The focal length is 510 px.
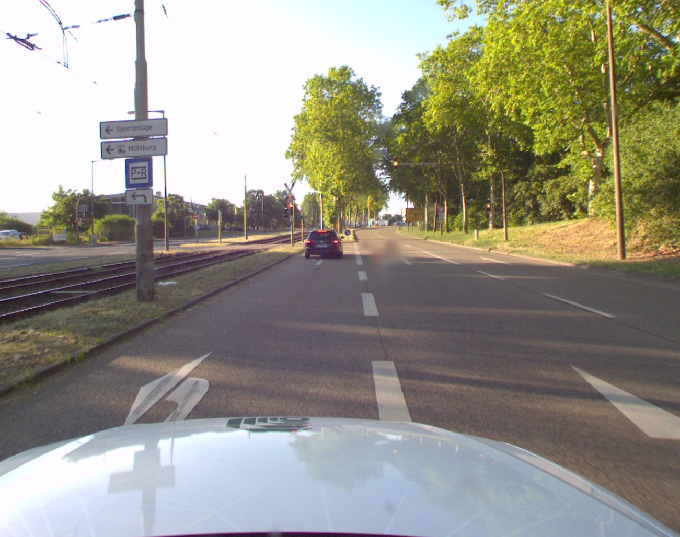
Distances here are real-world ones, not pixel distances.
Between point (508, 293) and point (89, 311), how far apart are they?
8.88m

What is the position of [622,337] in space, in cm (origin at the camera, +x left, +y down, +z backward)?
(-365, 86, -755)

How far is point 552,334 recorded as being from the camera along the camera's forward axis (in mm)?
7616

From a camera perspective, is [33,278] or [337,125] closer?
[33,278]

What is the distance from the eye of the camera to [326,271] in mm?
17725

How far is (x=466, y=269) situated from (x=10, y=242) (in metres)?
50.5

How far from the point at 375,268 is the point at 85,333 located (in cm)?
1361

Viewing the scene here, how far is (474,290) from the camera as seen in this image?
12609 mm

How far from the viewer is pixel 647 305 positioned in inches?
406

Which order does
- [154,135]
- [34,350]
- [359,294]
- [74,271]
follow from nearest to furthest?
[34,350] < [154,135] < [359,294] < [74,271]

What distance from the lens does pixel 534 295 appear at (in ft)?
38.6

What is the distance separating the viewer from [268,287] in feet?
43.2

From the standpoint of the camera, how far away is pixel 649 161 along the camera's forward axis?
2036cm

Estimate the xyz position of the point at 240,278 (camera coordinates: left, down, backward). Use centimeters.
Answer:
(296, 28, -1430)

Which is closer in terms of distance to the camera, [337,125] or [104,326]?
[104,326]

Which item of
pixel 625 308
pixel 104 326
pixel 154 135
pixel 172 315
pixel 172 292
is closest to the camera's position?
pixel 104 326

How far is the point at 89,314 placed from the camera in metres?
7.65

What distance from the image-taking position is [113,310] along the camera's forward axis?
8307 mm

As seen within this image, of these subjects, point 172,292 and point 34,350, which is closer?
point 34,350

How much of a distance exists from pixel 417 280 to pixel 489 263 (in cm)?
755

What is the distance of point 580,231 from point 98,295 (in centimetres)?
2616

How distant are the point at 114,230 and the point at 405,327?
2599 inches

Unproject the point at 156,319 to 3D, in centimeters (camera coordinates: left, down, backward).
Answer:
(298, 82, -783)
